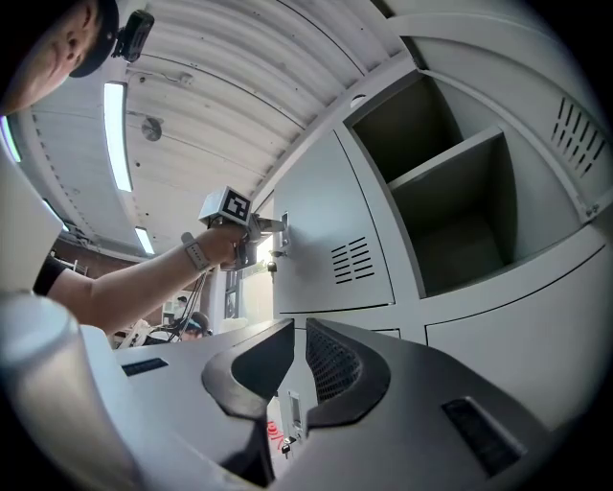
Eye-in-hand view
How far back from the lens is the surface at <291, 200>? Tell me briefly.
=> It's 39.8 centimetres away.
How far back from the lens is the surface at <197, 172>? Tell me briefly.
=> It's 138.7 centimetres away.
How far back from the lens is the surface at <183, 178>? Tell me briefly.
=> It's 141.1 centimetres away.
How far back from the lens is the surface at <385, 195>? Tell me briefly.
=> It's 19.7 centimetres away.
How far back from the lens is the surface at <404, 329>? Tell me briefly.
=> It's 13.7 centimetres away.
